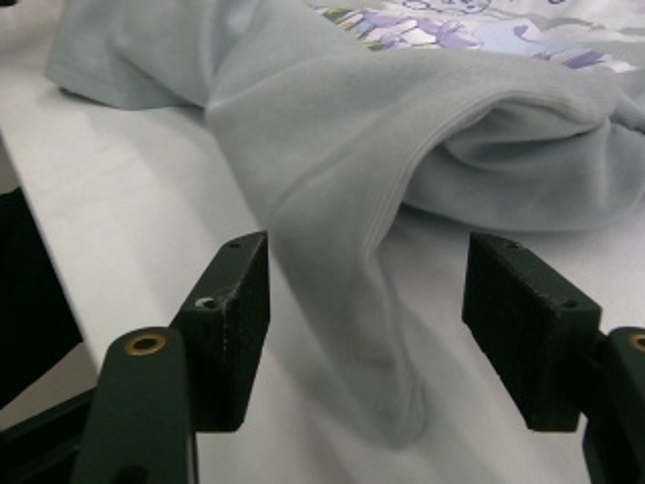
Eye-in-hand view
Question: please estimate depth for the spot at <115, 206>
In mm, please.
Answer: 190

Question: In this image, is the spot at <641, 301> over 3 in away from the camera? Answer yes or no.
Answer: Yes.

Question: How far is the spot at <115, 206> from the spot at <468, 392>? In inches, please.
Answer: 6.2

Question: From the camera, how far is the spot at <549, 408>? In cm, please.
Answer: 7.3

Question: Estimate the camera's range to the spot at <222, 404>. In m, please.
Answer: 0.070

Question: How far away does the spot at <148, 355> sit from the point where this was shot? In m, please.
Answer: 0.064

